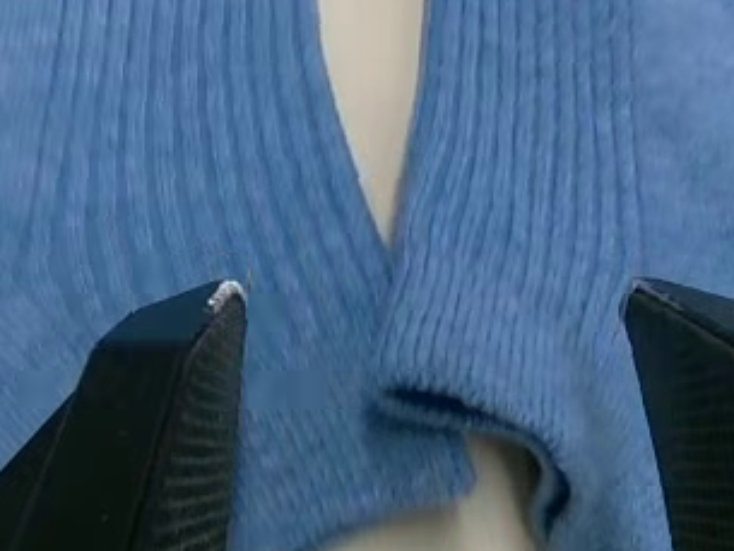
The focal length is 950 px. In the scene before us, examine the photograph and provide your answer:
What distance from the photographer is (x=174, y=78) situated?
118 mm

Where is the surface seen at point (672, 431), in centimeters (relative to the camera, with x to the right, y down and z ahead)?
(3.1, 1.6, 9.8)

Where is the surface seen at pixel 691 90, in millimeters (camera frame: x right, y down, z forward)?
(53, -30, 153)

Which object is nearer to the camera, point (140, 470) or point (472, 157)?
point (140, 470)

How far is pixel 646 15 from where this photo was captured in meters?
0.151

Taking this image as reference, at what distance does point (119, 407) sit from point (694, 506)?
0.054 m

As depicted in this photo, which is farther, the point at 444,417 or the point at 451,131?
the point at 451,131

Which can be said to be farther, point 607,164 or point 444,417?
point 607,164

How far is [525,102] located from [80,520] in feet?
0.306

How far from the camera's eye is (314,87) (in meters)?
0.124

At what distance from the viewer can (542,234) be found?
5.07 inches

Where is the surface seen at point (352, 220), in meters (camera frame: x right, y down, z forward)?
(-0.002, -0.007, 0.119)

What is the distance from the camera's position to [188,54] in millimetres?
119

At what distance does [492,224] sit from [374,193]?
0.016 meters

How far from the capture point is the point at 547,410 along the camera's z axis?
0.114 metres

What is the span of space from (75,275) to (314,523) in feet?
0.126

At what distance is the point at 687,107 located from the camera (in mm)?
151

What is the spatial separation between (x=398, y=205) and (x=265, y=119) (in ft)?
0.071

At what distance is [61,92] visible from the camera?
0.111 metres

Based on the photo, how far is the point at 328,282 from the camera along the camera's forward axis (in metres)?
0.115

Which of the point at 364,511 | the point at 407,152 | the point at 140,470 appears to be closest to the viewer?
the point at 140,470

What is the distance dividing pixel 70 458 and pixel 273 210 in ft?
0.167

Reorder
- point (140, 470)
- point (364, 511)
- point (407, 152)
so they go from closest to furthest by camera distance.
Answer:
point (140, 470)
point (364, 511)
point (407, 152)
